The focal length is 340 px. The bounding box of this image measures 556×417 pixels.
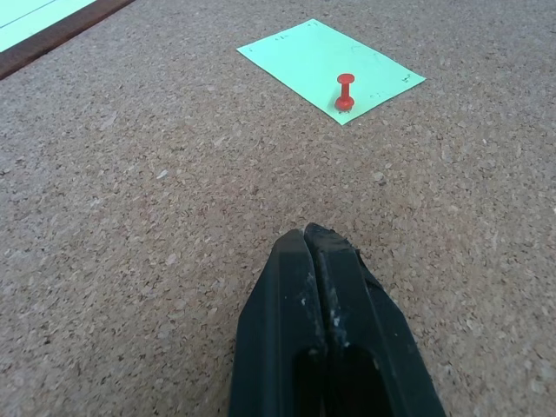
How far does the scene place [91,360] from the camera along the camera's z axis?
0.289 ft

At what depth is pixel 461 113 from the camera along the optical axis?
143 millimetres

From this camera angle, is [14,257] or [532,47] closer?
[14,257]

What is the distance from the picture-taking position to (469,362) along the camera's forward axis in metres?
0.086

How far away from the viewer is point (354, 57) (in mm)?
169

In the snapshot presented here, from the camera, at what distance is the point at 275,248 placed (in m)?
0.086

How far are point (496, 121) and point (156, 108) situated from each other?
0.470 feet

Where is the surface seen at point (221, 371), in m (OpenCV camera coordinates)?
(-0.014, 0.041, 0.086)

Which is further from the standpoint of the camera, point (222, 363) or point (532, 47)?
point (532, 47)

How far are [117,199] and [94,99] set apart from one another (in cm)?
6.4

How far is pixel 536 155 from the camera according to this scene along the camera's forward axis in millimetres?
128

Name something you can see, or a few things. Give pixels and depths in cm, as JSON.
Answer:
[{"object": "red pushpin", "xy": [345, 91], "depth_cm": 13.9}]

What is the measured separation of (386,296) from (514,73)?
0.491 feet

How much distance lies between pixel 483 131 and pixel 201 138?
0.113m

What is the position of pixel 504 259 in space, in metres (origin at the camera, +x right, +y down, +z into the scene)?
(0.069, 0.015, 0.103)

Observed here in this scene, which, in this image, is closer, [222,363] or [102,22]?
[222,363]

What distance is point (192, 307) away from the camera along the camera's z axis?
0.315 feet

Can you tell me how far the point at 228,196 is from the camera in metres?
0.119
